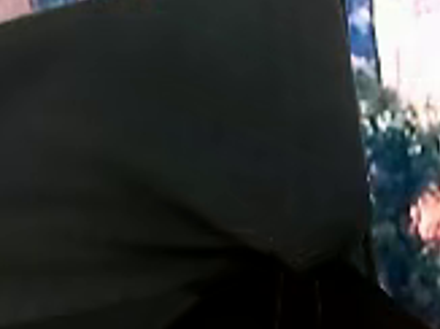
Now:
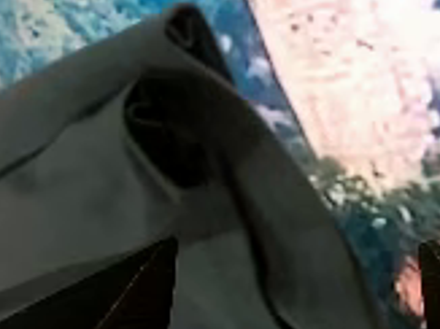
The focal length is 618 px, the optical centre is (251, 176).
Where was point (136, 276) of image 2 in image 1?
on the gripper
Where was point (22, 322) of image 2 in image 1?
on the gripper
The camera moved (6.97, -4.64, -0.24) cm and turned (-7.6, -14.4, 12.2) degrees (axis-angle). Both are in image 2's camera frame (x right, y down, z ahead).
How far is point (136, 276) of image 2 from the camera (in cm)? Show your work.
In image 1: it moves with the camera, so can't triangulate
Depth ≈ 14.6 cm
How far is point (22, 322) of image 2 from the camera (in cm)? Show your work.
In image 1: it moves with the camera, so can't triangulate
Depth ≈ 11.9 cm
